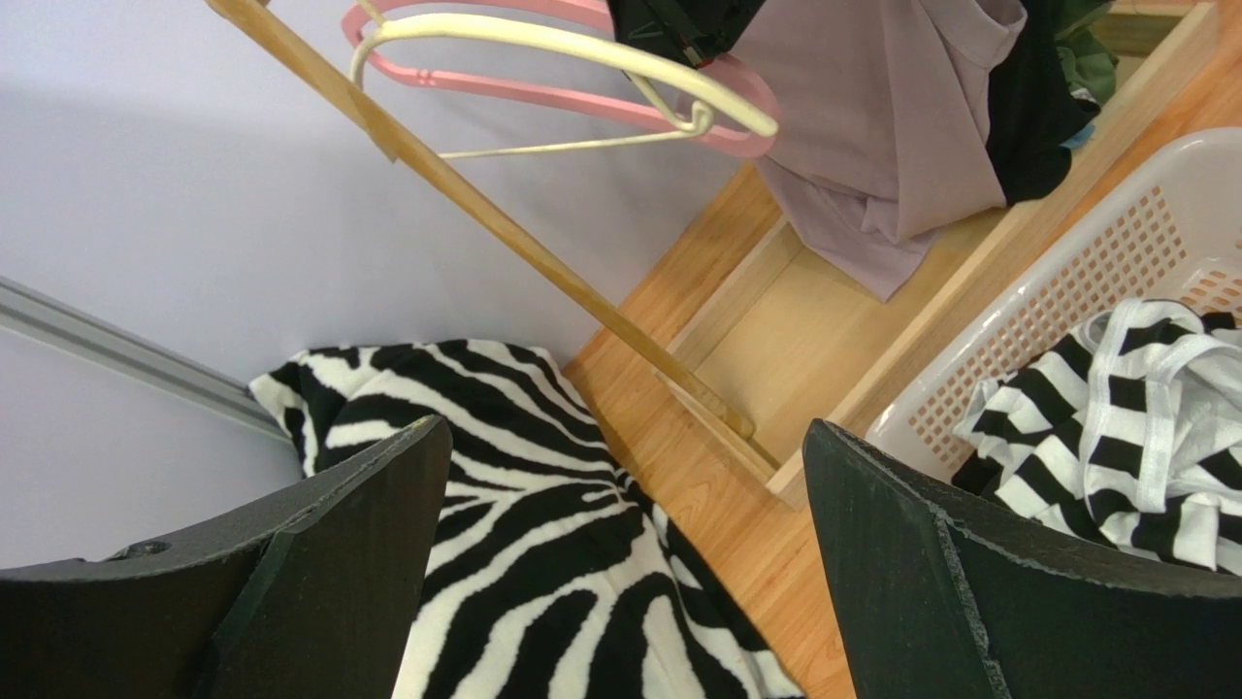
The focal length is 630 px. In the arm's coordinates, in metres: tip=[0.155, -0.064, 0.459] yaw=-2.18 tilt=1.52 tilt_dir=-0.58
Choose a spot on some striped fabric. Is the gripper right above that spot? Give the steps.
Striped fabric: at (1101, 430)
Spot straight below the gripper: (1016, 690)
Gap right in the image ≈ 0.108 m
Gap up in the image ≈ 0.118 m
Image right, in the arm's axes = (cos(yaw), sin(yaw)) = (cos(-2.18), sin(-2.18)) = (-0.572, -0.820)
Image up, in the arm's axes = (-sin(yaw), cos(yaw)) = (0.820, -0.572)
Move = gap right × image right + gap up × image up = 0.108 × (-0.572, -0.820) + 0.118 × (0.820, -0.572) = (0.035, -0.156) m
New position = tip + move = (0.155, -0.064) + (0.035, -0.156) = (0.190, -0.220) m
Distance to move = √(0.035² + (-0.156)²) = 0.160 m
Lined up (within 0.02 m)? 0.160 ≥ 0.02, so no
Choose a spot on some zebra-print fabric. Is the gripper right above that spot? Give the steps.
Zebra-print fabric: at (579, 608)
Spot straight below the gripper: (1016, 690)
Gap right in the image ≈ -0.260 m
Gap up in the image ≈ 0.060 m
Image right, in the arm's axes = (cos(yaw), sin(yaw)) = (cos(-2.18), sin(-2.18)) = (-0.572, -0.820)
Image up, in the arm's axes = (-sin(yaw), cos(yaw)) = (0.820, -0.572)
Move = gap right × image right + gap up × image up = -0.260 × (-0.572, -0.820) + 0.060 × (0.820, -0.572) = (0.198, 0.179) m
New position = tip + move = (0.155, -0.064) + (0.198, 0.179) = (0.353, 0.115) m
Distance to move = √(0.198² + 0.179²) = 0.267 m
Lined up (within 0.02 m)? 0.267 ≥ 0.02, so no
